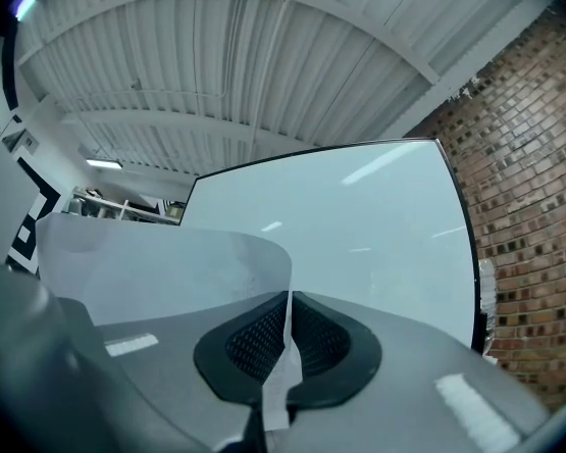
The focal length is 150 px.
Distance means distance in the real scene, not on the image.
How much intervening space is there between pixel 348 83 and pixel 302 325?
1728 millimetres

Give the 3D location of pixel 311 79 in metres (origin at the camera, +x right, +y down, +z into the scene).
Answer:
(0.248, -1.334, 1.033)

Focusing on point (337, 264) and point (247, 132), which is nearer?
point (337, 264)

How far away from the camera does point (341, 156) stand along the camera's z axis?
0.449 m

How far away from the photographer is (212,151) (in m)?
2.051

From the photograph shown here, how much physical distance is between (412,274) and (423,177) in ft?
0.890

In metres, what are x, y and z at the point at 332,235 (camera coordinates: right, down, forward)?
(0.130, 0.023, 0.389)

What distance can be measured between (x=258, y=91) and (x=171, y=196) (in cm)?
268.3

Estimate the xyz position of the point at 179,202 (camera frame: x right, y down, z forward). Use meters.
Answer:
(-2.065, -0.455, 2.746)

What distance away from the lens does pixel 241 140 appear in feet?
5.713

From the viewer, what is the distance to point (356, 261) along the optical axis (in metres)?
0.339

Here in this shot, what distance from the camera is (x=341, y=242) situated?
14.70 inches

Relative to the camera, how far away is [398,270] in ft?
0.968

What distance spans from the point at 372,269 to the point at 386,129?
1687 millimetres

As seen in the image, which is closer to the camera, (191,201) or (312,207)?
(312,207)

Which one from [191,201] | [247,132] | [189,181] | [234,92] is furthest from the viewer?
[189,181]

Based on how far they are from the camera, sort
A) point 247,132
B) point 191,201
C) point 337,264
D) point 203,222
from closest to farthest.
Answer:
point 337,264 → point 203,222 → point 191,201 → point 247,132

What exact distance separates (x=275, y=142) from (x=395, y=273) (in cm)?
191.6

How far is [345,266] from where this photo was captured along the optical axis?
34.3 cm

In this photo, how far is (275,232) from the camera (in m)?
0.462

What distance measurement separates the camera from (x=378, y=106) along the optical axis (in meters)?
1.111

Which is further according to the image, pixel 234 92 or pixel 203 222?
pixel 234 92

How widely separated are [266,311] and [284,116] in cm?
188.6
